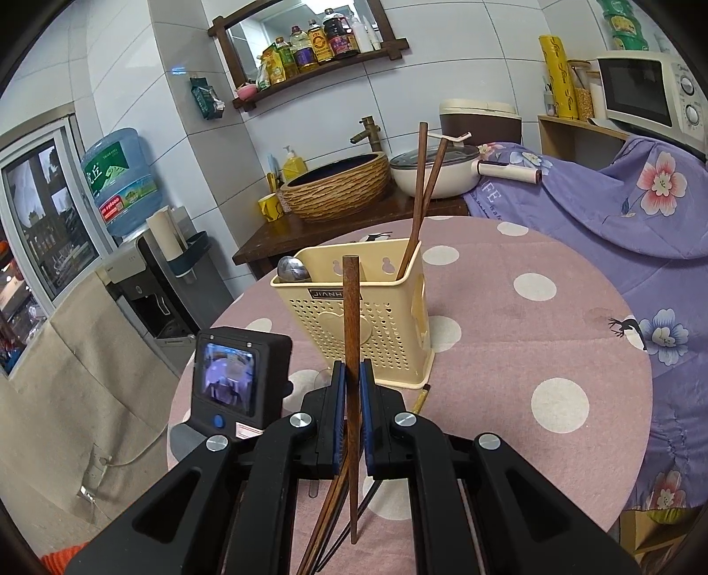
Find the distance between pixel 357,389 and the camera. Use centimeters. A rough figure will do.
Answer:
12 centimeters
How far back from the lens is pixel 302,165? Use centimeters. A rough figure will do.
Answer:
107 centimeters
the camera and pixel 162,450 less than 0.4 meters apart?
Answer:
no
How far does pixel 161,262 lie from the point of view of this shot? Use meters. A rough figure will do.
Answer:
0.74 meters
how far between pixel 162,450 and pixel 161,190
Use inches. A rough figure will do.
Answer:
44 inches
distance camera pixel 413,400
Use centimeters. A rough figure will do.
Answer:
28 centimeters
